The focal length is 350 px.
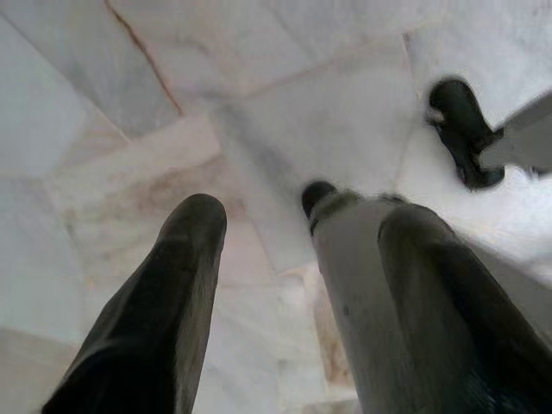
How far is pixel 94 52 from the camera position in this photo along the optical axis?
58.1 cm

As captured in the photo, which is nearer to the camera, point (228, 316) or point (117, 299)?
point (117, 299)

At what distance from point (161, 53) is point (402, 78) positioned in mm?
396

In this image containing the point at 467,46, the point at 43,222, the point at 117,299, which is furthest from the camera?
the point at 43,222

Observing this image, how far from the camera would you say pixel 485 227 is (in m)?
0.618

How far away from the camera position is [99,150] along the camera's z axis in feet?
2.018

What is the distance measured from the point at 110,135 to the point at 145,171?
3.29 inches

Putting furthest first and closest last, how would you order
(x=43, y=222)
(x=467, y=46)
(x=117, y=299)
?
(x=43, y=222)
(x=467, y=46)
(x=117, y=299)

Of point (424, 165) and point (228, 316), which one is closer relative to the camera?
point (424, 165)

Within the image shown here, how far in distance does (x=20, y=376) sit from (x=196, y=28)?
0.797 meters

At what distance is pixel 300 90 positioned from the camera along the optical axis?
57.8cm

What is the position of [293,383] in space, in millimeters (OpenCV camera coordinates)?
(30, 354, 696)

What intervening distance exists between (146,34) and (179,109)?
0.128 metres

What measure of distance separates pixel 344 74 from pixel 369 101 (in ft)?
0.196

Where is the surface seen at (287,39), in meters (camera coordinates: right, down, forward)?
(0.015, -0.267, 0.562)

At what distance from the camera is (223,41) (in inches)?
22.37

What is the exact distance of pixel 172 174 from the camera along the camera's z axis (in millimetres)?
619

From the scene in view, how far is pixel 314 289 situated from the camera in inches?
25.70

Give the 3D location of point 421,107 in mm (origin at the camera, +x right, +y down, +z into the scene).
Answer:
(236, -162, 578)

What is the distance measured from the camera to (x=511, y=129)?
0.439 m

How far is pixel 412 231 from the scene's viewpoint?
0.086 metres

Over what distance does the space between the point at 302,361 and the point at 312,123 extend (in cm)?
45.4

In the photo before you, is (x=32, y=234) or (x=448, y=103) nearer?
(x=448, y=103)
